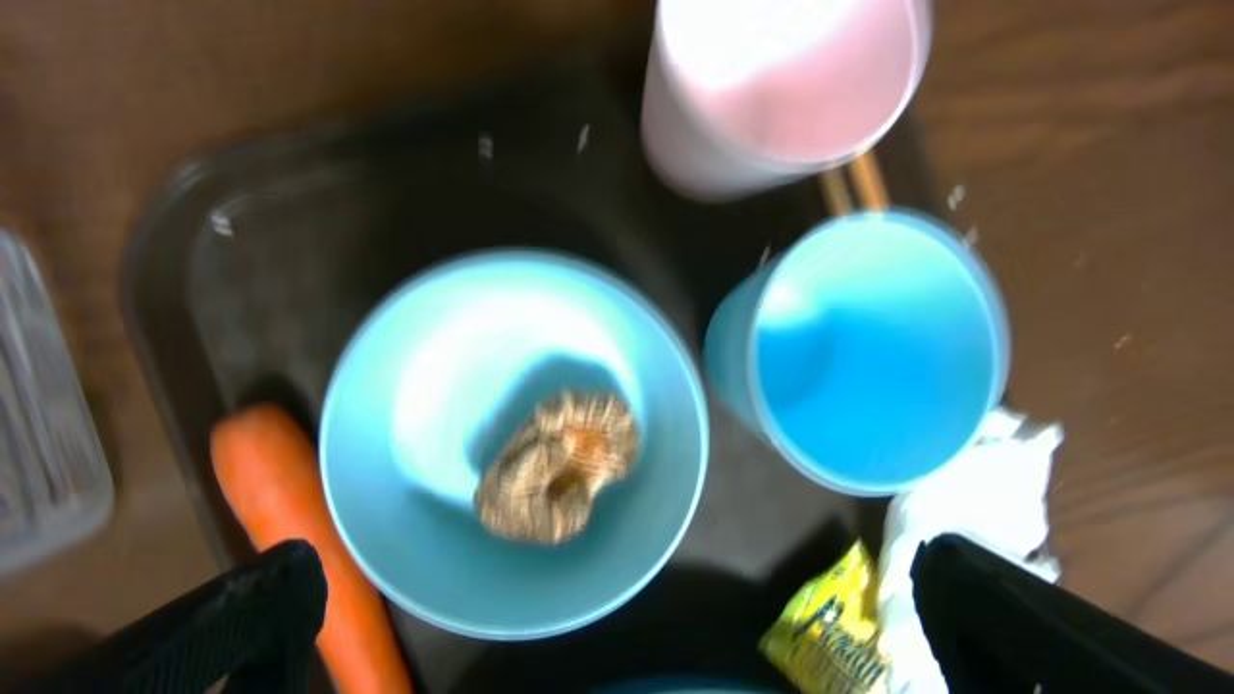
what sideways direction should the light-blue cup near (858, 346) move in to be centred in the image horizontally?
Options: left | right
left
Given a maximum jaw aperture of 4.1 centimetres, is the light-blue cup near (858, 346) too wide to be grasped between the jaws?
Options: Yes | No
Yes
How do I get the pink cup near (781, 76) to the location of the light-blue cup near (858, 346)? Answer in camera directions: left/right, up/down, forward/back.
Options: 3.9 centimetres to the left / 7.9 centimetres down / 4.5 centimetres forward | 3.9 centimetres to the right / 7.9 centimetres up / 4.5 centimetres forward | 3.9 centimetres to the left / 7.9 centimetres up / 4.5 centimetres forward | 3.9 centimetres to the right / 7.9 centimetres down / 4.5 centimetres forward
3.9 centimetres to the right / 7.9 centimetres down / 4.5 centimetres forward
